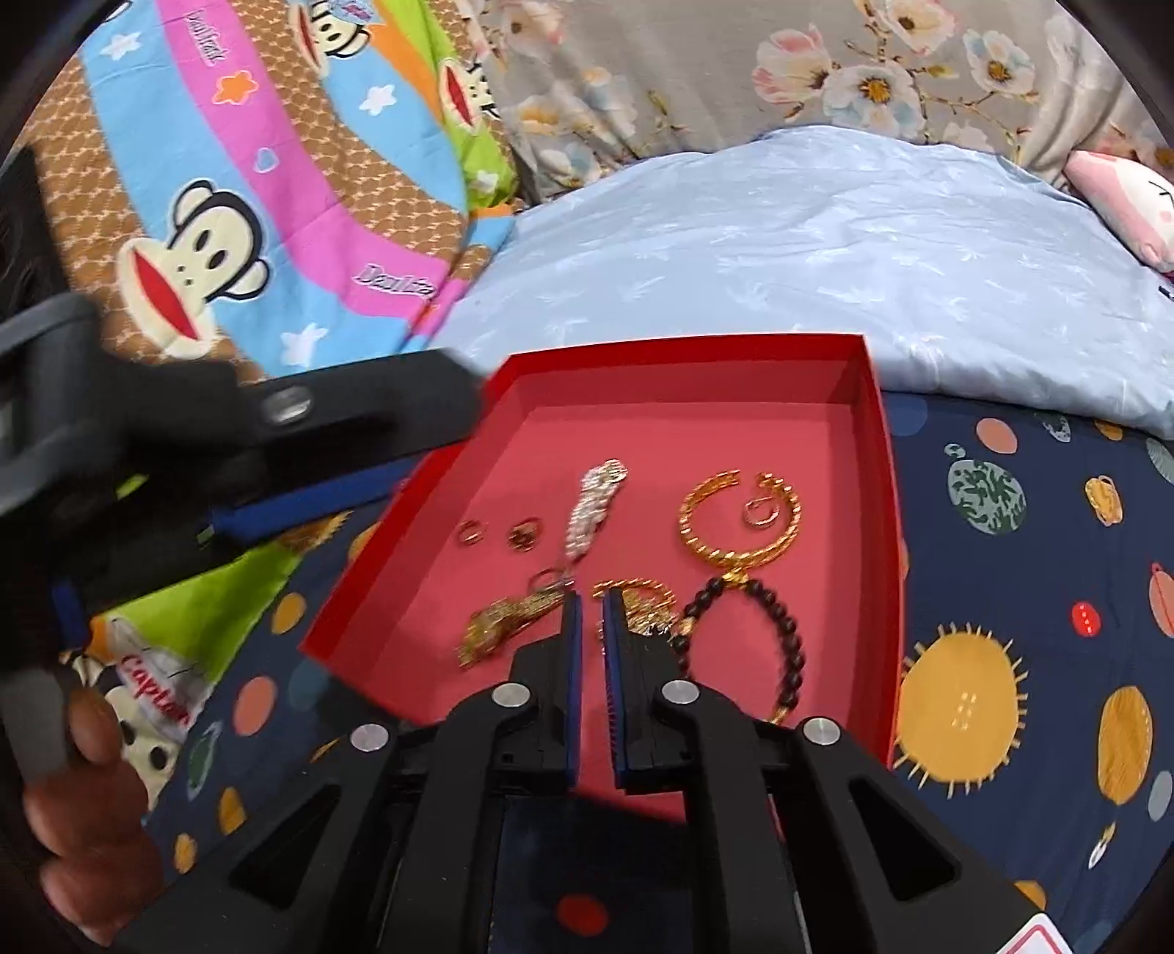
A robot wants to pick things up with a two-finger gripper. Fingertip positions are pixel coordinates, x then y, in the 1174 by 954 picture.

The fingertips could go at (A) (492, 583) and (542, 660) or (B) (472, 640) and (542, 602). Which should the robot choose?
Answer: A

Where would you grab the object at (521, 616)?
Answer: [[487, 598], [528, 647]]

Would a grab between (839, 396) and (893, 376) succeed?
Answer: Yes

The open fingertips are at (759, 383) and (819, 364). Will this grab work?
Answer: No

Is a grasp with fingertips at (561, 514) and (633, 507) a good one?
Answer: Yes

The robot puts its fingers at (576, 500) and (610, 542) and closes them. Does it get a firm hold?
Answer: No

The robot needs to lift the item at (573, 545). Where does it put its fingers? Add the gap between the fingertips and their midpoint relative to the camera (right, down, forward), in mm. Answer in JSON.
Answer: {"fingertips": [[567, 503], [624, 506]], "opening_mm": 35, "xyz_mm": [3, 6, 250]}

